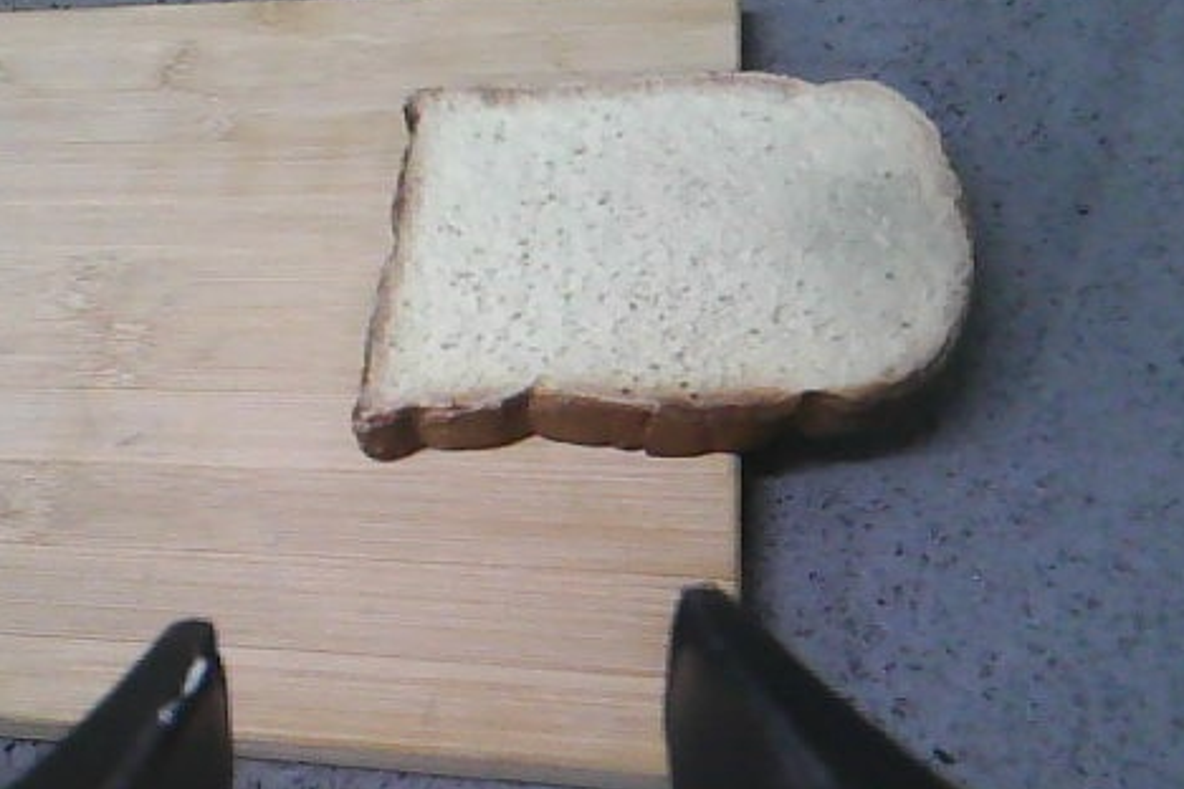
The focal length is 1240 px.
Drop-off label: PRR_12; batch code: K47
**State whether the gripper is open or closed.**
The gripper is open.

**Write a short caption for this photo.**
A slice of white bread hangs over the edge of a wooden board as a gripper reaches in.

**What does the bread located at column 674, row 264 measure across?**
About 5.3 in.

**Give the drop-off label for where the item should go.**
The drop-off label is PRR_12.

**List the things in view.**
A slice of bread, a wooden board, a speckled grey-blue surface and two dark gripper fingers are in view.

